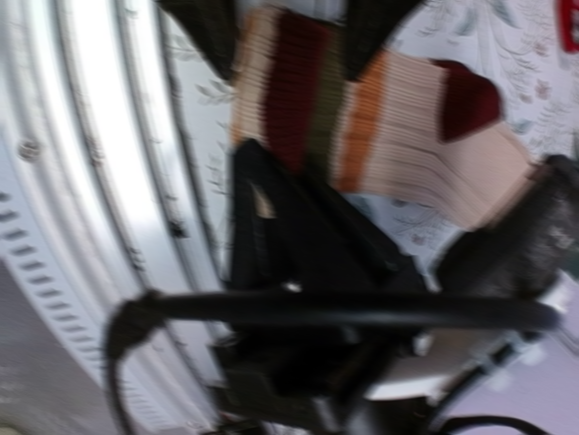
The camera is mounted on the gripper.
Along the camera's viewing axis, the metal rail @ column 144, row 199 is 14.2 cm out.
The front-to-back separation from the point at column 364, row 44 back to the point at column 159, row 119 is 5.5 cm.
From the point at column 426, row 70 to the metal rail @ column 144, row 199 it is 16.6 cm.
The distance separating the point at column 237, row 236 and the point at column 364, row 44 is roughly 9.0 cm.
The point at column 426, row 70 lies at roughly 14.7 cm from the camera.
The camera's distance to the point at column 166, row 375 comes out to 20.8 cm.
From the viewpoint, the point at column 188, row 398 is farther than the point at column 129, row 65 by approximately 12.1 cm.
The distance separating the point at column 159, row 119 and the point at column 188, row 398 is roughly 22.9 cm.
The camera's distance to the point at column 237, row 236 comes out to 13.1 cm.
